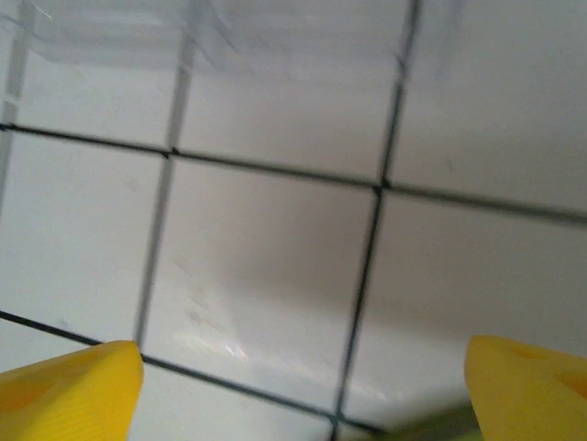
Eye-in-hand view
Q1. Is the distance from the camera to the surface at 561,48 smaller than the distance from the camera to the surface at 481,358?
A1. no

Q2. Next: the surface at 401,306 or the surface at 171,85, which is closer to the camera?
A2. surface at 401,306

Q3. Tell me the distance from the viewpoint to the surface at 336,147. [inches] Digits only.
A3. 6.1

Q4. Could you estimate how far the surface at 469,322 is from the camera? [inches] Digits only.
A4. 5.6

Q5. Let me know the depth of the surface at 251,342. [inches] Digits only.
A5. 6.4

